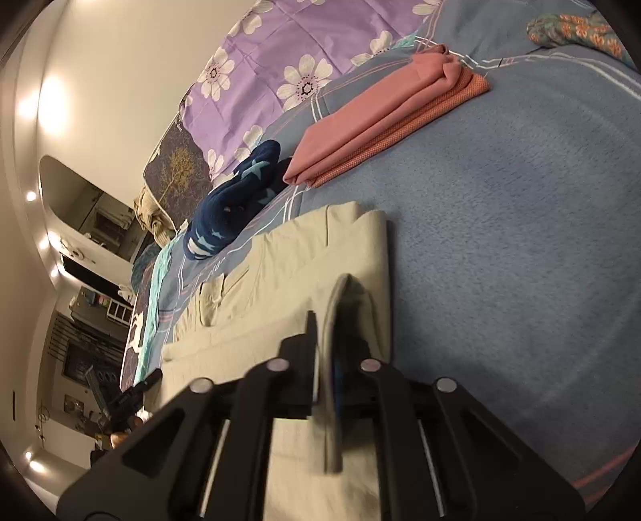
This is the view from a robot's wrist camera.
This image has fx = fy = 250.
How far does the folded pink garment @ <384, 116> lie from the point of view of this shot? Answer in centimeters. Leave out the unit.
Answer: 17.5
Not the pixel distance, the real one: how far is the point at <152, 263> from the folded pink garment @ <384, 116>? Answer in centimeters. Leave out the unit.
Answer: 115.9
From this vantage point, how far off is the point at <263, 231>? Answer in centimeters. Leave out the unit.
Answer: 29.4
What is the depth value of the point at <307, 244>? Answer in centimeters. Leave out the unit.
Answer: 18.6
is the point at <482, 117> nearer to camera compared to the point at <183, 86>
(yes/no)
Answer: yes
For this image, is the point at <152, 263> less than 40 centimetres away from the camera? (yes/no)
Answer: no
